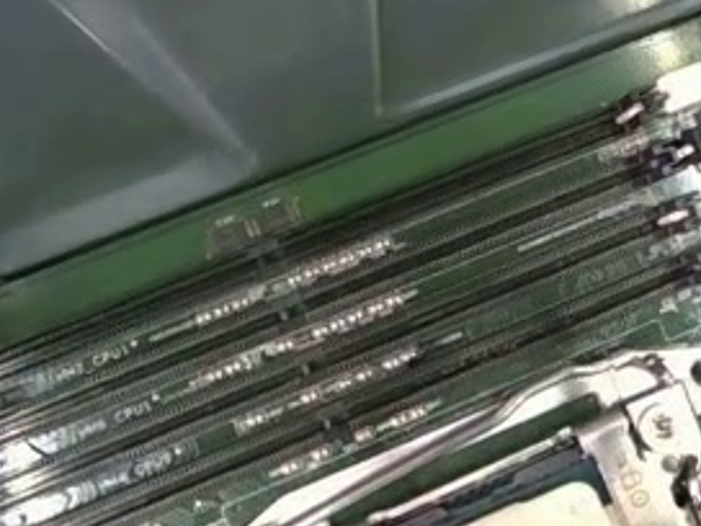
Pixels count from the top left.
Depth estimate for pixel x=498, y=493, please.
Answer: The range from the camera to pixel x=498, y=493 is 18.0 centimeters.
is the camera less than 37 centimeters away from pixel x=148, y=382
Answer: yes
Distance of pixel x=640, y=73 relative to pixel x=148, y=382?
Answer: The vector from pixel x=148, y=382 to pixel x=640, y=73 has a length of 10.5 centimeters.
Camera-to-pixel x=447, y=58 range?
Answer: From the viewpoint of this photo, pixel x=447, y=58 is 15.5 centimeters away.
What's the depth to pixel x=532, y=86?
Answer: Pixel x=532, y=86 is at a depth of 18.6 centimeters.
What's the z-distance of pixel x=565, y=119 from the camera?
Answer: The distance from the camera to pixel x=565, y=119 comes out to 18.5 centimeters.
